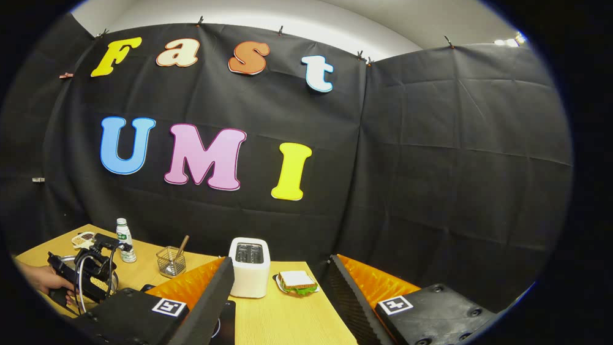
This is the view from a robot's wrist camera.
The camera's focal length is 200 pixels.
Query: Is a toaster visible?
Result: Yes.
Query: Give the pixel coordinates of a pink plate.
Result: Not found.
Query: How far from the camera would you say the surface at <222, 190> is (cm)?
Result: ~87.6 centimeters.
